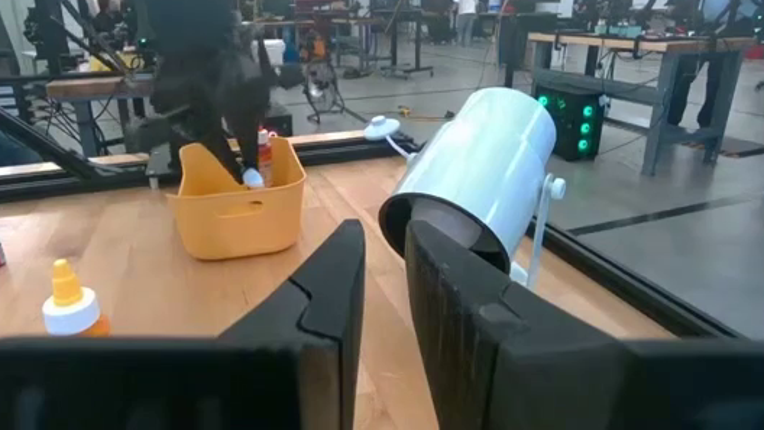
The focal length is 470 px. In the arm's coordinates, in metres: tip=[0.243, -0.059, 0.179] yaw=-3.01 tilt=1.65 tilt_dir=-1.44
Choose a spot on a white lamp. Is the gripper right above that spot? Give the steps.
White lamp: pixel (476, 186)
Where the gripper would land: below the picture
Error right in the picture ≈ 0.082 m
Error up in the picture ≈ 0.222 m
Picture right, in the arm's axes = (cos(yaw), sin(yaw)) = (cos(-3.01), sin(-3.01)) = (-0.991, -0.131)
Picture up, in the arm's axes = (-sin(yaw), cos(yaw)) = (0.131, -0.991)
Move = error right * picture right + error up * picture up = 0.082 * (-0.991, -0.131) + 0.222 * (0.131, -0.991) = (-0.052, -0.231) m
Target = tip + move = (0.243, -0.059) + (-0.052, -0.231) = (0.191, -0.290) m
Length of the move = sqrt((-0.052)^2 + (-0.231)^2) = 0.237 m
Lined up (within 0.02 m)? 0.237 >= 0.02, so no
